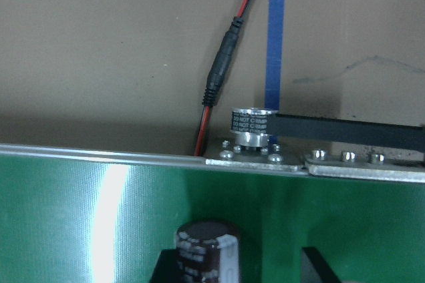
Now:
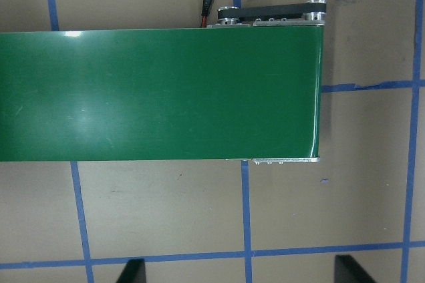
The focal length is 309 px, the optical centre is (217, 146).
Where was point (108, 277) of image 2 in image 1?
out of view
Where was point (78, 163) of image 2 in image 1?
out of view
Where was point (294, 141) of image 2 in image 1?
out of view
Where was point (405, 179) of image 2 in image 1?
out of view
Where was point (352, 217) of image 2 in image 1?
out of view
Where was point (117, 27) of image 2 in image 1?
[50, 111]
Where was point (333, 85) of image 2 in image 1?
out of view
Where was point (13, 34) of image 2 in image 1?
out of view
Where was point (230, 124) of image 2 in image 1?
out of view
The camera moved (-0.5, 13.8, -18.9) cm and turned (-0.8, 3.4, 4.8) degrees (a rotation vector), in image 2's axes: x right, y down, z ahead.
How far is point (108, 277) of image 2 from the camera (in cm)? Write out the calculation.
Same point in image 1: out of view, so can't triangulate
Estimated depth ~ 47.4 cm
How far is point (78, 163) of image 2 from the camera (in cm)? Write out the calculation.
Same point in image 1: out of view, so can't triangulate
Estimated depth ~ 44.0 cm
